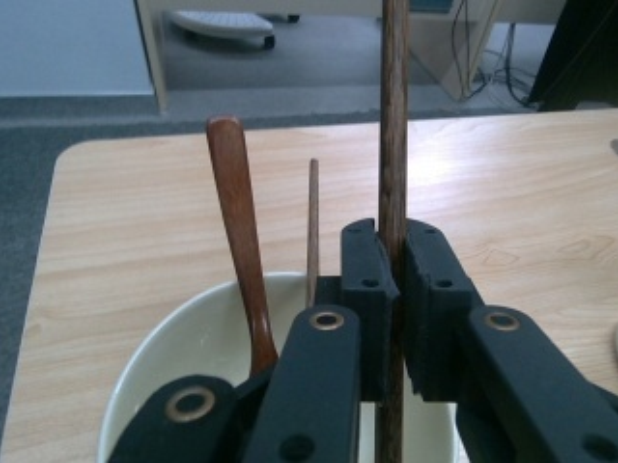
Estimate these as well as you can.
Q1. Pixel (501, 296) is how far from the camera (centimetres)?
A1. Around 27 centimetres.

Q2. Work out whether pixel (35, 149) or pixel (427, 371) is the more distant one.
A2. Pixel (35, 149) is farther.

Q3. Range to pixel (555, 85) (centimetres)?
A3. Roughly 137 centimetres from the viewpoint.

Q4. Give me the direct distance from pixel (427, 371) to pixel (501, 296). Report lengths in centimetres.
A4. Around 23 centimetres.

